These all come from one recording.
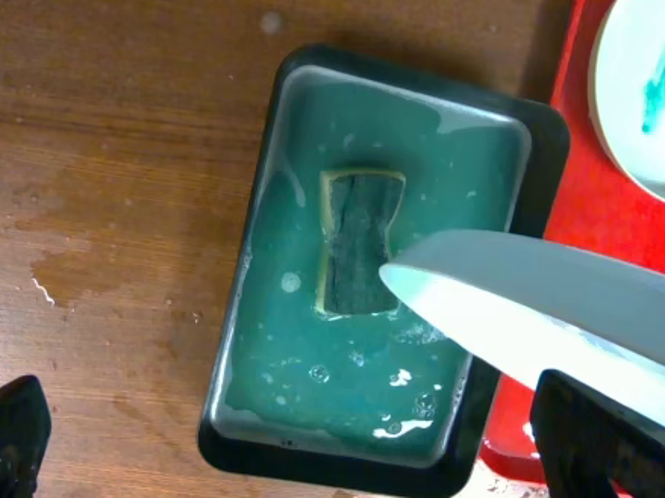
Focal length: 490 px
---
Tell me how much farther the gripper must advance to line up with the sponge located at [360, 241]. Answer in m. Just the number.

0.212

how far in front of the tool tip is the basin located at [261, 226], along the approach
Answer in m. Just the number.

0.223

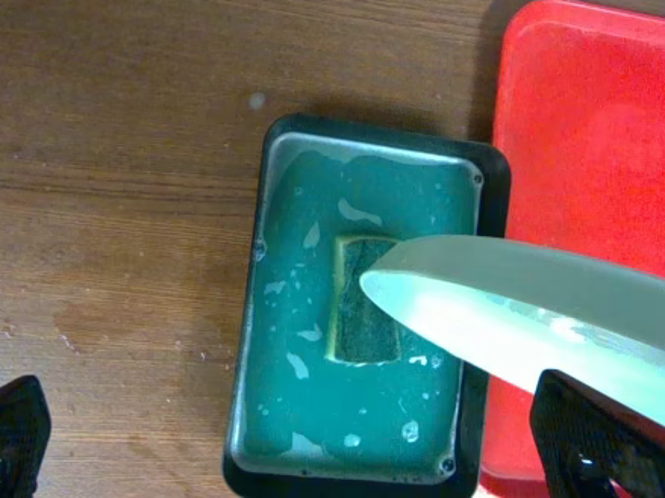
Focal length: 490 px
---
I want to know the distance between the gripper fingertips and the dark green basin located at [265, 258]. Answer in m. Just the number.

0.282

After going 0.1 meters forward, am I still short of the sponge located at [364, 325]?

Yes

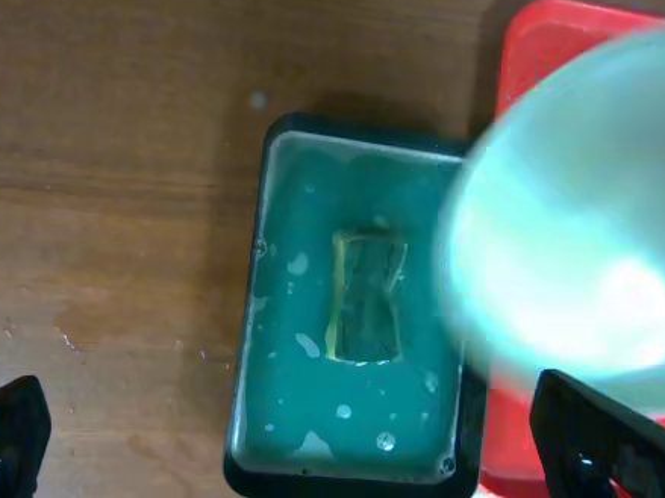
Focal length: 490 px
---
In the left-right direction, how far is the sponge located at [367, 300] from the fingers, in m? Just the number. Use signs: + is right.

0.054

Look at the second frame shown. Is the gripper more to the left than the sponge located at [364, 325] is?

Yes

